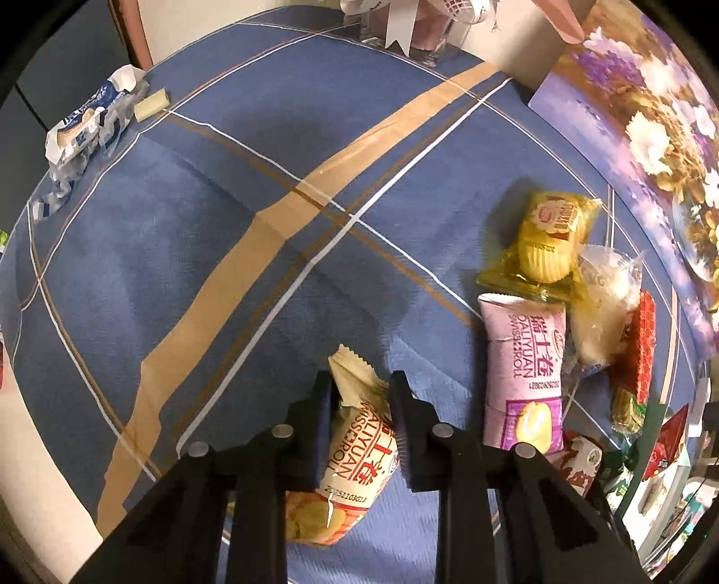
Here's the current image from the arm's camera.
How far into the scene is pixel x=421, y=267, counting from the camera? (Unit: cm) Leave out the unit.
16.0

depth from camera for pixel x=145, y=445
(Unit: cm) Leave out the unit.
11.7

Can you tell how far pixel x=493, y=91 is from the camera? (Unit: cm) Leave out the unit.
22.6

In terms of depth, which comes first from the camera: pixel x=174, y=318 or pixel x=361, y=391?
pixel x=361, y=391

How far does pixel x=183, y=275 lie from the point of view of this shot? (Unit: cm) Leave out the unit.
14.3

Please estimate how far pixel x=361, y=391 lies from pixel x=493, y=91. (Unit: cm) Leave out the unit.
35.8

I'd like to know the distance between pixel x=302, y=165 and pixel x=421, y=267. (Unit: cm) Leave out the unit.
10.6

